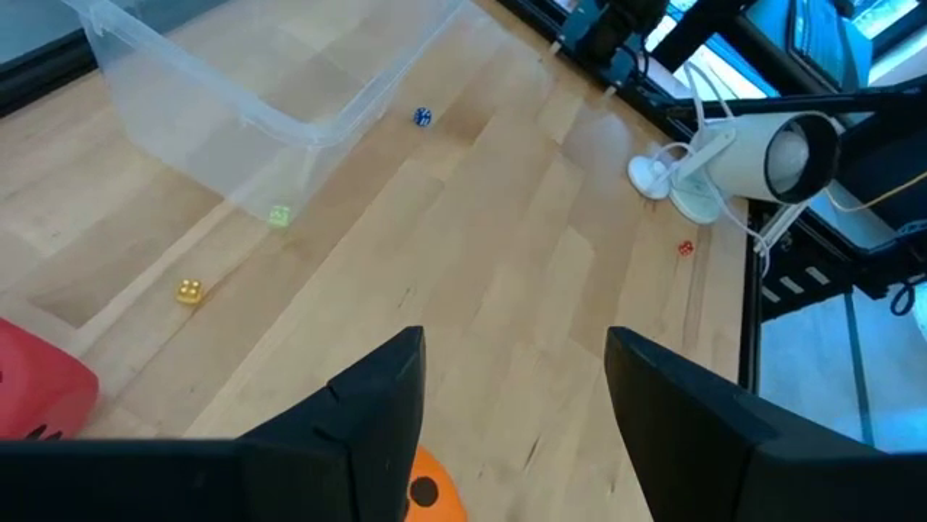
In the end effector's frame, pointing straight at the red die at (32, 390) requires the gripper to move down.
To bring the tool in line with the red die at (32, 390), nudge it left.
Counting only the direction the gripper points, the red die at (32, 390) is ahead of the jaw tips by 91 millimetres.
